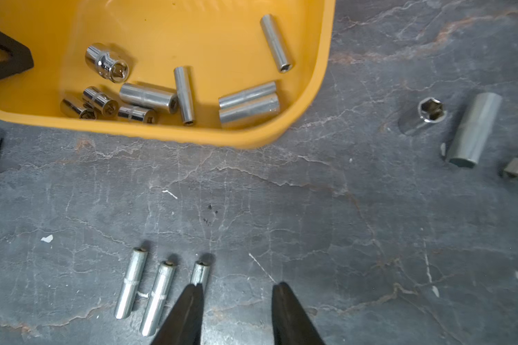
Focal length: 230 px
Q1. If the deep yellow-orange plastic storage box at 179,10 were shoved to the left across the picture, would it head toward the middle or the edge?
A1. the edge

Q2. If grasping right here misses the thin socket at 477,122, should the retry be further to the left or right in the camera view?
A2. right

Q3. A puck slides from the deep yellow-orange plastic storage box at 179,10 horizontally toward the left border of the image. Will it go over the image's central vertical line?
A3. no

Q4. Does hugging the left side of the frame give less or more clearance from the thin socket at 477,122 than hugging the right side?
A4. more

